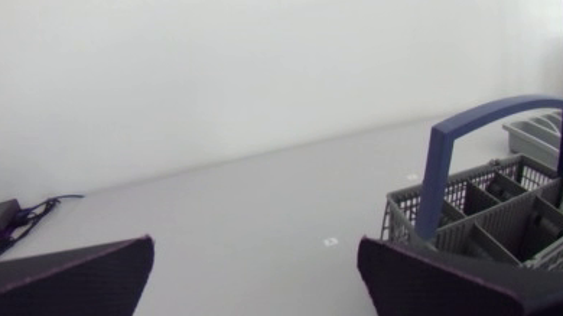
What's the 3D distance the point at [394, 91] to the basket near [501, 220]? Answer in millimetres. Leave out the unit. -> 615
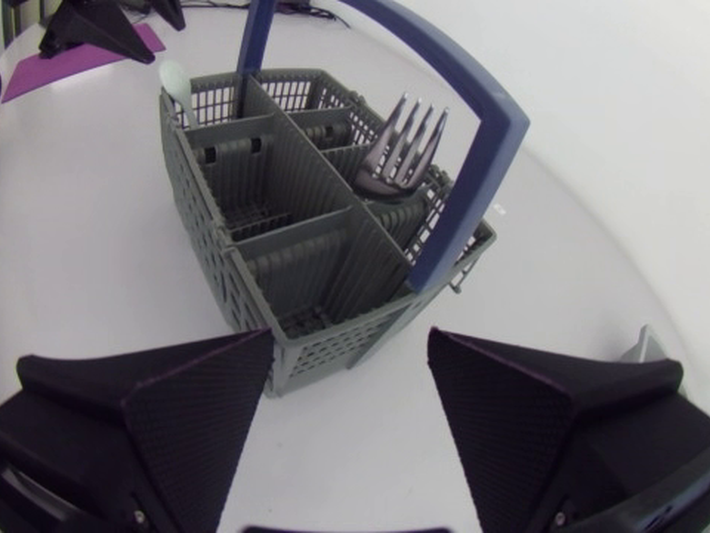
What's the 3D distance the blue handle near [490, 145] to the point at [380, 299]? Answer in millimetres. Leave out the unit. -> 109
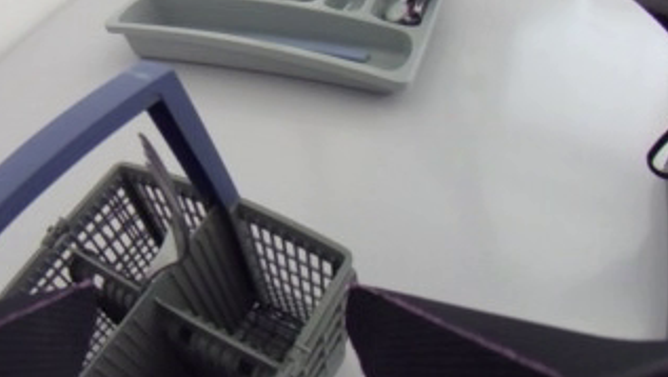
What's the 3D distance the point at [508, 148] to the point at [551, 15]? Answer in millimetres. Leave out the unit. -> 262
